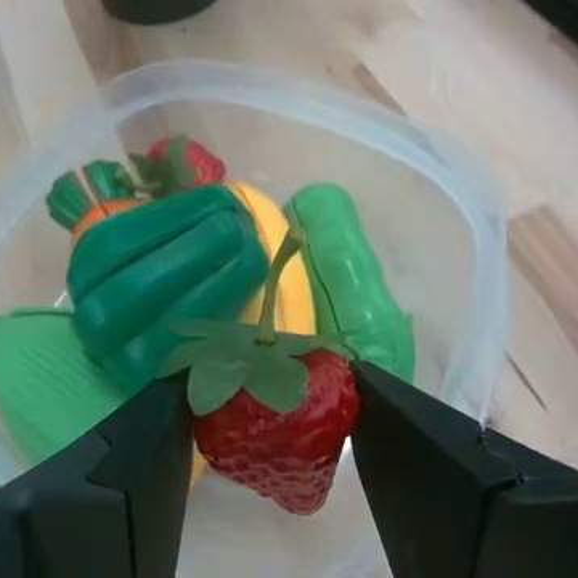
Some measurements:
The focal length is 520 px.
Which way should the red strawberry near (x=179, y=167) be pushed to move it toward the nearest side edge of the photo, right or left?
left
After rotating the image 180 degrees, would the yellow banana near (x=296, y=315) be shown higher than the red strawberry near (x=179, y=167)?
yes
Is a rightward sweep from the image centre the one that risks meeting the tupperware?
yes
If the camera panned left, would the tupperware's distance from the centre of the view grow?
yes
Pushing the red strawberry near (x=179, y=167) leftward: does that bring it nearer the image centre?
no
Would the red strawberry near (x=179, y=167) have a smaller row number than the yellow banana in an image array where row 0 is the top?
yes
